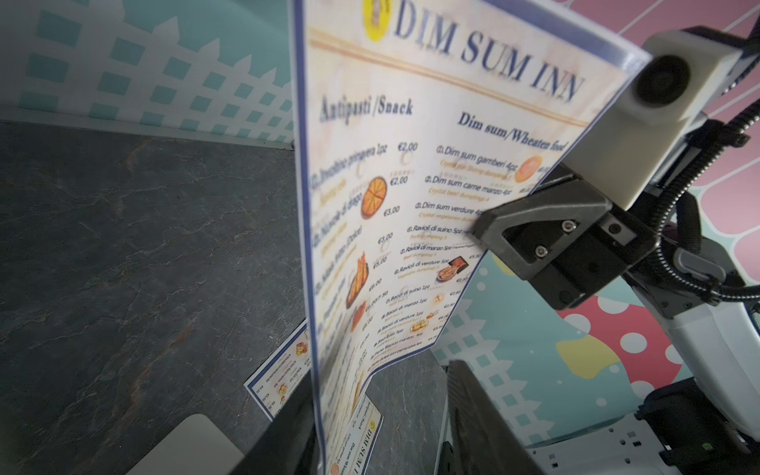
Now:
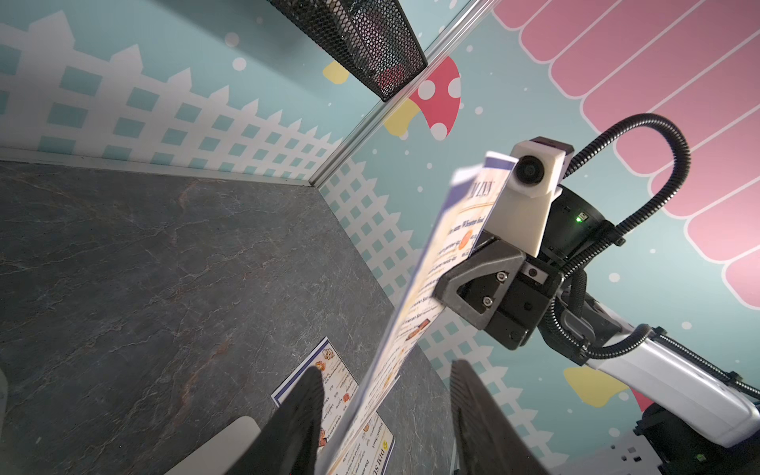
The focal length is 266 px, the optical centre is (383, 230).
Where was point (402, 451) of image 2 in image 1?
[390, 429]
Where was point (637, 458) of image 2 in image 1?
[636, 443]
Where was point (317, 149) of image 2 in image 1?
hidden
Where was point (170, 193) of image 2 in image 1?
[114, 153]
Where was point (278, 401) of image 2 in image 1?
[252, 390]
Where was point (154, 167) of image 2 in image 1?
[93, 121]
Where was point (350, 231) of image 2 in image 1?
hidden
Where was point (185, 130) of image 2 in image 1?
[128, 76]
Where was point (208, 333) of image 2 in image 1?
[165, 319]
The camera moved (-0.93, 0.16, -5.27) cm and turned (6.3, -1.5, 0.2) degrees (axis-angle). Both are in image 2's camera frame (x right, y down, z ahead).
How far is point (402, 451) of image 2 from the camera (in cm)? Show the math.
Match in image 1: (390, 429)
Lens distortion: small, but non-square pixels can throw off triangulation
Depth by eye ≈ 47.5 cm
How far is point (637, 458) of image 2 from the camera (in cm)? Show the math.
Match in image 1: (636, 443)
Lens distortion: small, but non-square pixels can throw off triangulation
Depth by eye ≈ 35.3 cm
